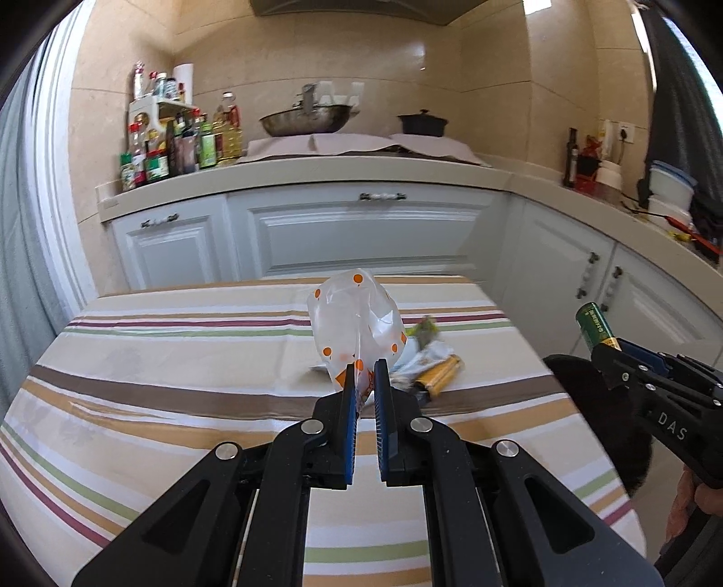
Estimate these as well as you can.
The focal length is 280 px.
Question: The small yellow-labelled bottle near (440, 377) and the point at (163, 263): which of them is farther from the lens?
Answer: the point at (163, 263)

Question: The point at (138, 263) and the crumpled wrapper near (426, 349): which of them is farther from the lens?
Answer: the point at (138, 263)

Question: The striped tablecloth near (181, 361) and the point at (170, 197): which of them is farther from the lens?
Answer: the point at (170, 197)

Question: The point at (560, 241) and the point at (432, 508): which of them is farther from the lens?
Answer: the point at (560, 241)

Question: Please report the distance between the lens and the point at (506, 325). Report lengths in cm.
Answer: roughly 34.3 cm

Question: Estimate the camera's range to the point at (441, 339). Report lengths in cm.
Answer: roughly 31.8 cm

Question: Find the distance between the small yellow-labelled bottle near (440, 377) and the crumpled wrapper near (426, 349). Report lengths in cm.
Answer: roughly 3.1 cm

